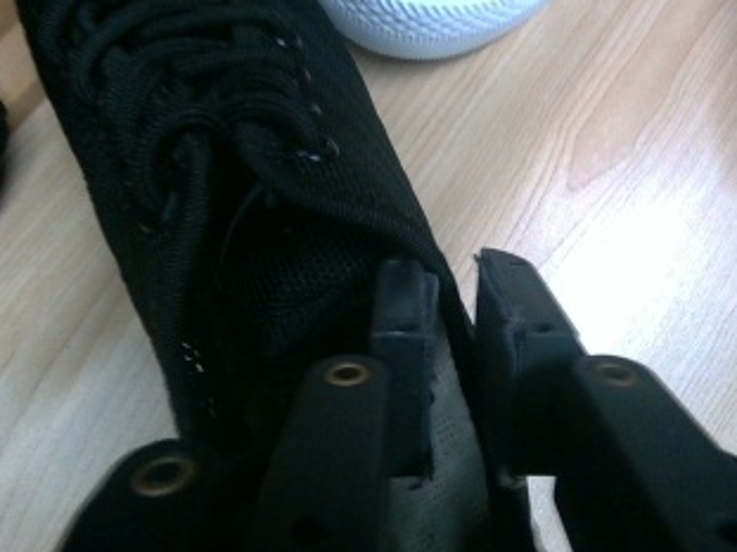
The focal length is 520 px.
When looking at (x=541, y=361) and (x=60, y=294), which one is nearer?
(x=541, y=361)

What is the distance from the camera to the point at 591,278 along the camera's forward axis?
7.77 inches

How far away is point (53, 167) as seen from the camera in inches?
7.97

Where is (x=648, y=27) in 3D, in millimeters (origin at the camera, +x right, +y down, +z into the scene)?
(123, -110, 218)

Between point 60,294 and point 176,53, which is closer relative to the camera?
point 176,53

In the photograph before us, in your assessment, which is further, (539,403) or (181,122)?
(181,122)

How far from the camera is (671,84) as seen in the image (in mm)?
213

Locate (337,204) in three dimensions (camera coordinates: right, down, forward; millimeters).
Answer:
(-6, -14, 104)

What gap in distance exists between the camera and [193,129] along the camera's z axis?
0.115 m

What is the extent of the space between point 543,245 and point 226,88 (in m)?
0.133

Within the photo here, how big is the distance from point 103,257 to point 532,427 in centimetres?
17.3

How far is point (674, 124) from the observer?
209mm

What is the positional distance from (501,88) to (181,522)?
20.2 cm

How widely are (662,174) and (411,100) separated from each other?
109 mm

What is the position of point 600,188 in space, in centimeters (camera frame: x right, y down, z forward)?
(9.5, -3.6, 20.4)

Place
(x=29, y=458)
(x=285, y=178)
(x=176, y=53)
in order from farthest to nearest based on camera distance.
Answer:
1. (x=29, y=458)
2. (x=176, y=53)
3. (x=285, y=178)

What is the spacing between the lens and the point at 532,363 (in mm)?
77

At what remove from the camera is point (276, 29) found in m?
0.137

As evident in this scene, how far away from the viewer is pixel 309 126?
0.374 feet

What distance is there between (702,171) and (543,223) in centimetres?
7.4

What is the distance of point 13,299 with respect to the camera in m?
0.193

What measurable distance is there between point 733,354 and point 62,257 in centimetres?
26.0

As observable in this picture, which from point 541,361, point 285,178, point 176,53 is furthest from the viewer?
point 176,53
